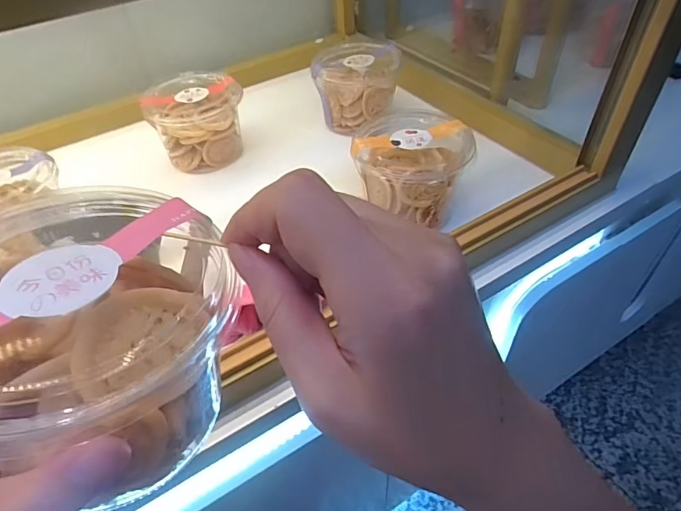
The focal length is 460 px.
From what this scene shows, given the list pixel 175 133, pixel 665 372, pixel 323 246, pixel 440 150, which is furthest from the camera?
pixel 665 372

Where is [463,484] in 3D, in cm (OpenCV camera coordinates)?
(4.0, 7.4, 15.2)

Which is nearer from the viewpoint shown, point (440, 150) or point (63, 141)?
point (440, 150)

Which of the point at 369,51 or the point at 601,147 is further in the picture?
the point at 369,51

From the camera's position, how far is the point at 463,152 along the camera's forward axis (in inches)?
17.55

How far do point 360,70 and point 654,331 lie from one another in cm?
98.1

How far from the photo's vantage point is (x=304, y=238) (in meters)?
0.129

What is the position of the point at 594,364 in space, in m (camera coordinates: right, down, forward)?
(0.542, 0.233, 1.010)

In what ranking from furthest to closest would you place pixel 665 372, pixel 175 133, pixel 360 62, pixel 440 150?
pixel 665 372 → pixel 360 62 → pixel 175 133 → pixel 440 150

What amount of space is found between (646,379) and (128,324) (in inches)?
45.37

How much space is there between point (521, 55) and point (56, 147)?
654 millimetres

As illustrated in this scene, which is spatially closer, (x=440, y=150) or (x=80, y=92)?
(x=440, y=150)

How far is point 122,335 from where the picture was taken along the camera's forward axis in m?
0.162

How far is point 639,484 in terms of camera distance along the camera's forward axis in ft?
2.869

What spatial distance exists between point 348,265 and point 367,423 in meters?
0.053

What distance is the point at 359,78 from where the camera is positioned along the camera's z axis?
0.577 m

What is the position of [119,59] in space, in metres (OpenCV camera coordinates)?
(-0.388, -0.343, 0.784)

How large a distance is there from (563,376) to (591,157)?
644mm

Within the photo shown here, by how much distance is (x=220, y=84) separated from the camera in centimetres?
54.7

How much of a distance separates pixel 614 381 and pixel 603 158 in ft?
2.441

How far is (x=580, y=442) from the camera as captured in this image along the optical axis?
0.937 meters

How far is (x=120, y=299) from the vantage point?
16.4 centimetres

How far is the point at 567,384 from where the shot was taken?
0.999 meters
